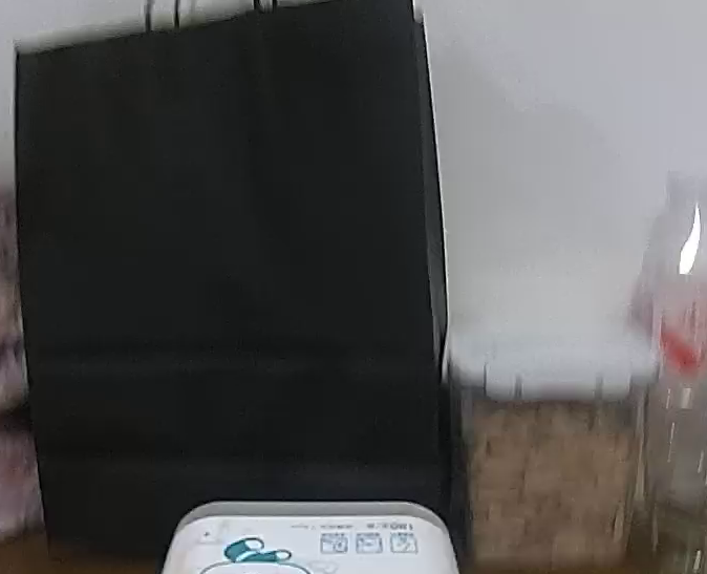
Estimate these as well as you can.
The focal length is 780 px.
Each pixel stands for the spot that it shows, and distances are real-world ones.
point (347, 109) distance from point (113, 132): 0.139 m
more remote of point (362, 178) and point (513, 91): point (513, 91)
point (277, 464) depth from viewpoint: 0.434 m
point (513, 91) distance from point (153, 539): 0.366 m
